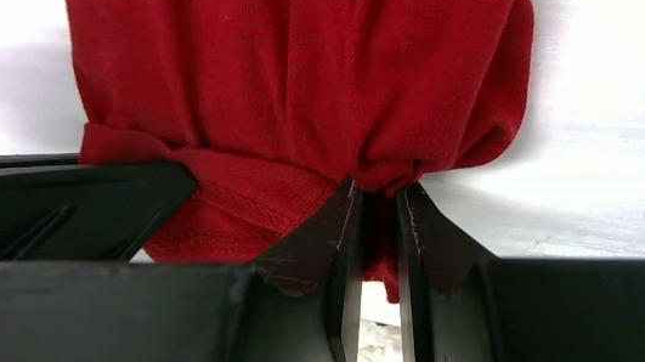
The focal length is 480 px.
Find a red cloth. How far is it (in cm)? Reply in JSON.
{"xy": [300, 5], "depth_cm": 12.8}
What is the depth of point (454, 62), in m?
0.117
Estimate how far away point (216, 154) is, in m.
0.148
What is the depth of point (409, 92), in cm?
12.1
